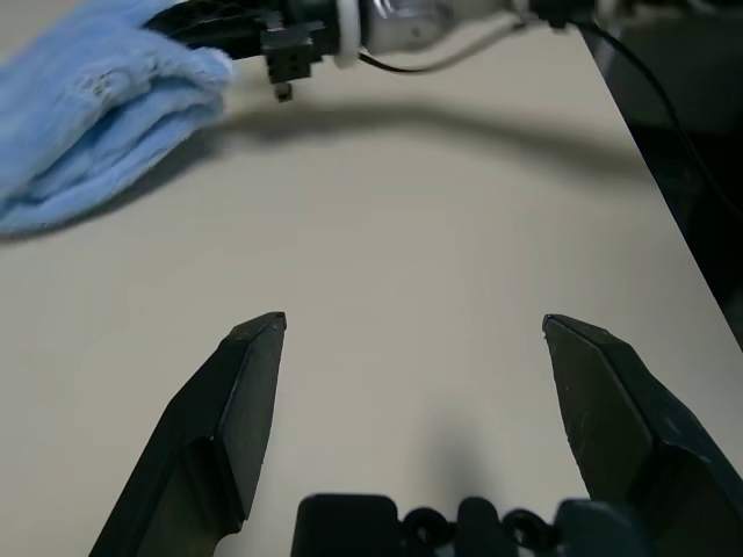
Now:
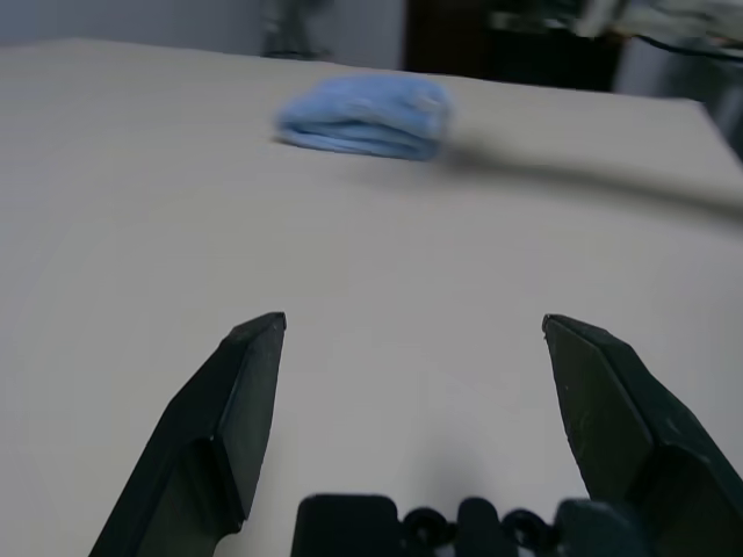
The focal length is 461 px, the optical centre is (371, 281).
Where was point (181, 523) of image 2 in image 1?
on the gripper
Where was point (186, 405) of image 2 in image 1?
on the gripper
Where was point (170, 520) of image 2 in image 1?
on the gripper
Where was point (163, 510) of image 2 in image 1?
on the gripper
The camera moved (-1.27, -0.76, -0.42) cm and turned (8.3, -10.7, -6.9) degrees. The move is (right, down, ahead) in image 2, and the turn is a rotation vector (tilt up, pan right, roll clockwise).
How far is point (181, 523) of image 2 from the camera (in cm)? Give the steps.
In image 1: it moves with the camera, so can't triangulate
Estimated depth ≈ 7.1 cm
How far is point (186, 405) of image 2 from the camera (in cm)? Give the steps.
In image 1: it moves with the camera, so can't triangulate
Estimated depth ≈ 8.3 cm
